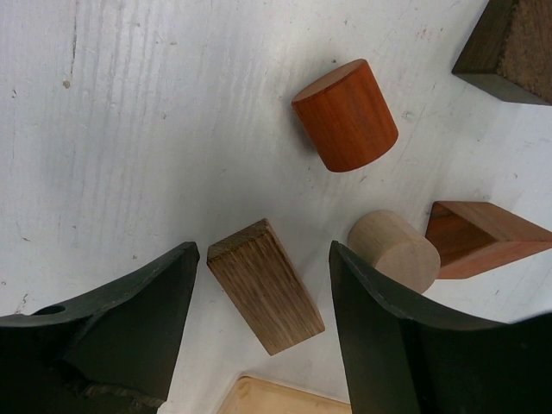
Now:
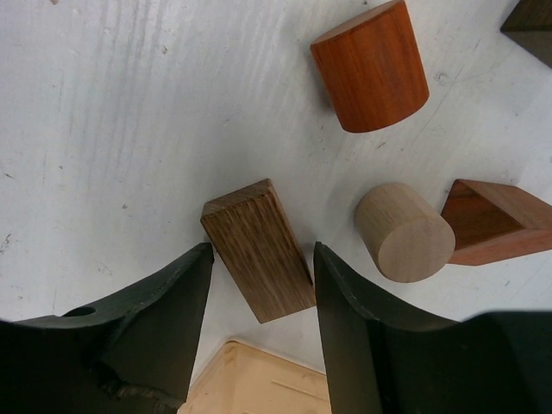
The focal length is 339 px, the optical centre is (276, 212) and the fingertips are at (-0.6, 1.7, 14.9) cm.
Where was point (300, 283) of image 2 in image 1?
[304, 312]
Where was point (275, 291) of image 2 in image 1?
[282, 323]
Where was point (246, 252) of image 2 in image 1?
[251, 288]
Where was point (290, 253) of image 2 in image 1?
[292, 285]
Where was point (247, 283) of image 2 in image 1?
[254, 317]
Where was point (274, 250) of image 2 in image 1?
[277, 284]
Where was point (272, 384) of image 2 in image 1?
out of view
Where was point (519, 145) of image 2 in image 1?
[485, 166]
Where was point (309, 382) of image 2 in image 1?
[322, 409]
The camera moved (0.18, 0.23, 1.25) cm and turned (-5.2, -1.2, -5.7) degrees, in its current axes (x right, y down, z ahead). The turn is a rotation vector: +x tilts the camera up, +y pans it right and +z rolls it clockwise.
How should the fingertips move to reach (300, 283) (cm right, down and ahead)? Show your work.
In image 1: (304, 312)
Lens distortion: small
With the camera's turn undone = (304, 312) rotated by (5.2, 1.2, 5.7) degrees = (302, 282)
Parallax in x = 302 - 300 = 2 px, too small to triangulate
Estimated depth ≈ 14.3 cm
Right of the camera = (x - centre x) · depth / focal length = (300 - 276) · 14.3 / 339 = 1.0 cm
Down from the camera = (y - centre y) · depth / focal length = (283 - 212) · 14.3 / 339 = 3.0 cm
From the fingertips = (right, down, depth) - fingertips = (1.0, 3.0, 14.3) - (-0.6, 1.7, 14.9) = (1.6, 1.3, -0.6) cm
Between the fingers? yes
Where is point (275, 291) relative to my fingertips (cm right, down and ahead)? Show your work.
In image 1: (282, 323)
Lens distortion: small
With the camera's turn undone = (282, 323) rotated by (5.2, 1.2, 5.7) degrees = (280, 290)
Parallax in x = 280 - 275 = 5 px, too small to triangulate
Estimated depth ≈ 14.4 cm
Right of the camera = (x - centre x) · depth / focal length = (275 - 276) · 14.4 / 339 = 0.0 cm
Down from the camera = (y - centre y) · depth / focal length = (291 - 212) · 14.4 / 339 = 3.4 cm
From the fingertips = (right, down, depth) - fingertips = (0.0, 3.4, 14.4) - (-0.6, 1.7, 14.9) = (0.6, 1.7, -0.5) cm
Between the fingers? yes
